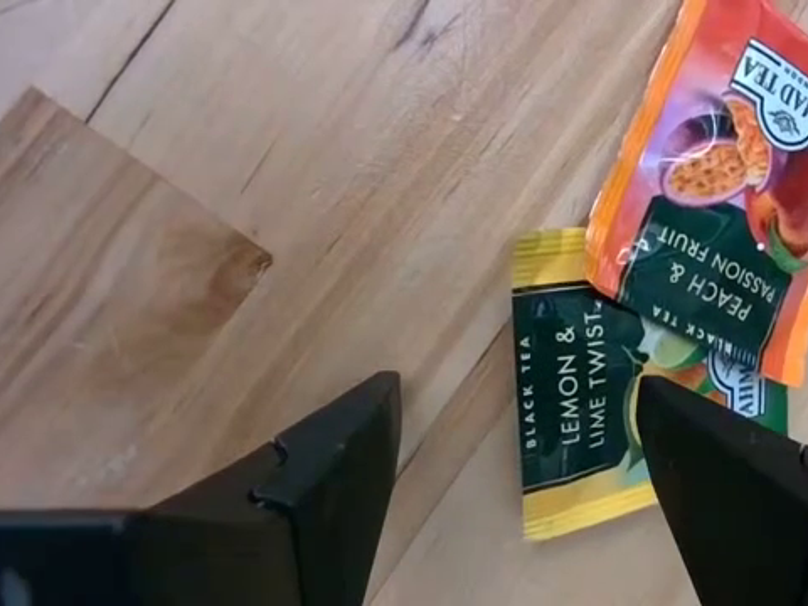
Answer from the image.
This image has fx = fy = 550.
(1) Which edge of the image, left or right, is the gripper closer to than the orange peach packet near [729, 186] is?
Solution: left
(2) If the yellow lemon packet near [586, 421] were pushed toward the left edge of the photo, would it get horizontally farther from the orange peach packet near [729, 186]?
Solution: yes
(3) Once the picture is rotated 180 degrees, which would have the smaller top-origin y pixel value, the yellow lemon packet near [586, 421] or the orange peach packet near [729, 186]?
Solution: the yellow lemon packet
